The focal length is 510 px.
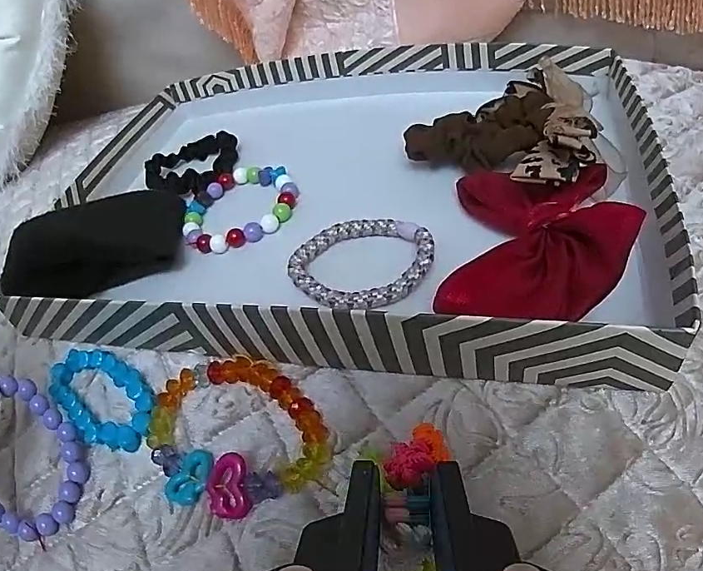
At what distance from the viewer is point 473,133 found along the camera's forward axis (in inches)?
9.64

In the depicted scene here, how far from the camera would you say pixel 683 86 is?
298 mm

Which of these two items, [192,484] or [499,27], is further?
[499,27]

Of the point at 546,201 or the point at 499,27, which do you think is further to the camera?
the point at 499,27

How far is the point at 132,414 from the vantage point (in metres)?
0.200

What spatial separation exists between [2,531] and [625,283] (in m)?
0.287

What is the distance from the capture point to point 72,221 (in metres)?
0.241

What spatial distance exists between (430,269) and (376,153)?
10.3 cm

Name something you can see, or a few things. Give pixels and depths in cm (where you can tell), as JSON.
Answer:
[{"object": "striped box", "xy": [357, 345], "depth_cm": 17.3}, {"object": "purple bead bracelet", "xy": [16, 465]}, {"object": "blue bead bracelet", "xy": [99, 407]}, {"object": "small woven multicoloured bracelet", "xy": [411, 461]}]

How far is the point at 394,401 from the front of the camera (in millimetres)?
177

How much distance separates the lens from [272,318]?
172 mm

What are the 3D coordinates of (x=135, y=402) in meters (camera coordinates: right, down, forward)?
(-0.091, 0.046, 0.197)

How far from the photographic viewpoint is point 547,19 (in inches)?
13.37

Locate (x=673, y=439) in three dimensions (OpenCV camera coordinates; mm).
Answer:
(106, 49, 140)

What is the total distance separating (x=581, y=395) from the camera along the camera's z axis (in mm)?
160

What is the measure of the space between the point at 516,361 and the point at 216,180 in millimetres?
211

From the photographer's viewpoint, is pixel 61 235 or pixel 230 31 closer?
pixel 61 235

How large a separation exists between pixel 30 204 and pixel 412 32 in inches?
14.24
